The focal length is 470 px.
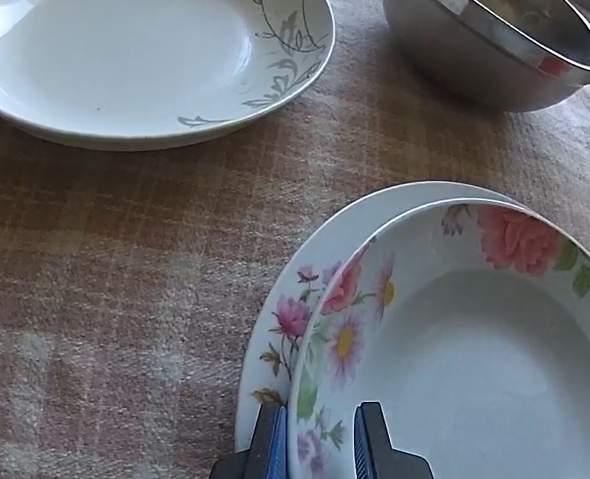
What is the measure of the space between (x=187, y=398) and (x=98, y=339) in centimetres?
3.7

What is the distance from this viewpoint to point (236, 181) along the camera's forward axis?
0.629ft

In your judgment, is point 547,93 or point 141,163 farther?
point 547,93

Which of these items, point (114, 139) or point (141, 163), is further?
point (141, 163)

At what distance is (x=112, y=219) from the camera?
17.0cm

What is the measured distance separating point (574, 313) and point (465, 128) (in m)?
0.121

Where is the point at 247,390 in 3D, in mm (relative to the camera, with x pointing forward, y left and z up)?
(127, 14, -42)

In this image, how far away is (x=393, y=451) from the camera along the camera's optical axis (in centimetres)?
9.2

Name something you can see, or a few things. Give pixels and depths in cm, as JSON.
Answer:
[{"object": "checked cloth", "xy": [26, 285], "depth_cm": 14.9}]

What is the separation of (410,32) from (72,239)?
0.193m

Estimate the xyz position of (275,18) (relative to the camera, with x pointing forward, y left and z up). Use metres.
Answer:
(0.233, 0.012, 0.119)

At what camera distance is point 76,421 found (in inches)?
5.30

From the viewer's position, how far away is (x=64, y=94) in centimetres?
18.1

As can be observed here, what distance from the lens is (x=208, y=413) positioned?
0.148 m

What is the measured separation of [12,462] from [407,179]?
202 mm

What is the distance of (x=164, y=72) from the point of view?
207mm

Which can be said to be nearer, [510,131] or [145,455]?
[145,455]

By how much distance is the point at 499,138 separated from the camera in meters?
0.257
